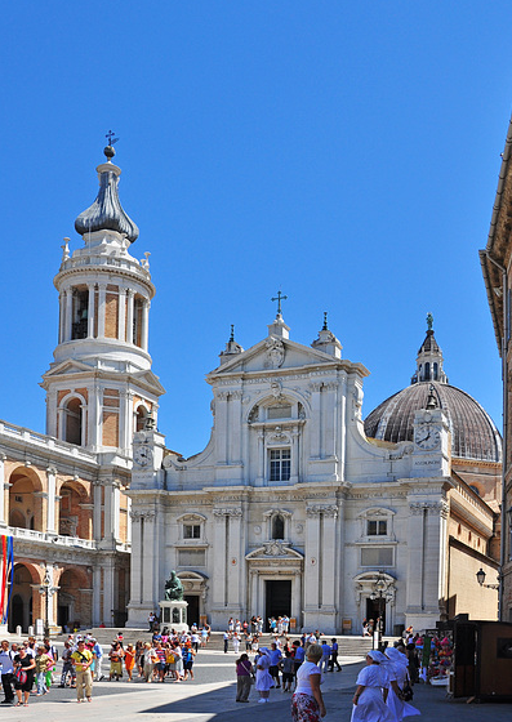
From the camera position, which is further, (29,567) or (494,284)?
(29,567)

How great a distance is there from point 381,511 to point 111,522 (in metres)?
18.2

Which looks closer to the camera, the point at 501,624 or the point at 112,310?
the point at 501,624

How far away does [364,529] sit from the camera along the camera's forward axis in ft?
171

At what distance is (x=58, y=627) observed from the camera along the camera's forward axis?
53.2 meters

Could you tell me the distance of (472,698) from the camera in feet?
66.8

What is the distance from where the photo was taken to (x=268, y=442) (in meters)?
55.3

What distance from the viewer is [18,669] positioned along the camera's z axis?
21435mm

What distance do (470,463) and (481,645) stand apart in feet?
183

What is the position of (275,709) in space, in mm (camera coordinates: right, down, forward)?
(425, 7669, 20636)

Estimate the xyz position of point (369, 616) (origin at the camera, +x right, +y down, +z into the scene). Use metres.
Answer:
(6.17, 13.93, 51.13)

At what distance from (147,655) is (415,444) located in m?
26.3

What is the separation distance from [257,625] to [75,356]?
2309 cm

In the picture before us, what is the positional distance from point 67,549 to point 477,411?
38.0 meters

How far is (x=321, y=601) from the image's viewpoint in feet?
169

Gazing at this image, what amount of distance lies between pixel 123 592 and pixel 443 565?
22002mm

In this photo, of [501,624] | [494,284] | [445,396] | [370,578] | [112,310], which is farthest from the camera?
[445,396]

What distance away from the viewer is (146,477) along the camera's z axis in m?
57.2

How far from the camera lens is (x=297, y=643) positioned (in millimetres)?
26273

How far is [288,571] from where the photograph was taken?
53.2 meters

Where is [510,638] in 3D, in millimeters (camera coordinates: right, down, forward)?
(5471, 5985, 20233)

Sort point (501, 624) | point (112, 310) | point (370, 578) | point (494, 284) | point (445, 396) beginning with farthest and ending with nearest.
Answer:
point (445, 396)
point (112, 310)
point (370, 578)
point (494, 284)
point (501, 624)

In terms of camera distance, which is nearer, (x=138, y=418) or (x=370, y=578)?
(x=370, y=578)
